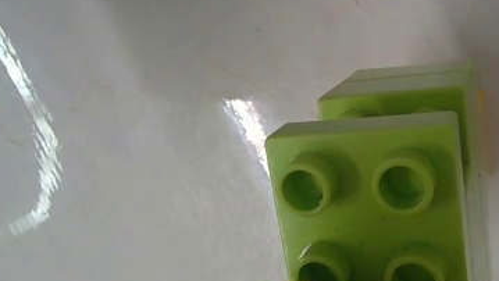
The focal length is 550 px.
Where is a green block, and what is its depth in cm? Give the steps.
Location: (369, 189)
Edge pixels: (281, 228), (463, 213)
Span in the image = sqrt((463 - 281)^2 + (228 - 213)^2) = 183 px
Physical span: about 3.1 cm
Depth = focal length * physical span / span in the image = 550 * 3.1 / 183 = 9.3 cm
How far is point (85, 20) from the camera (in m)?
0.220
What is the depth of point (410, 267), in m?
0.091
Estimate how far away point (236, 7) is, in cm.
19.9
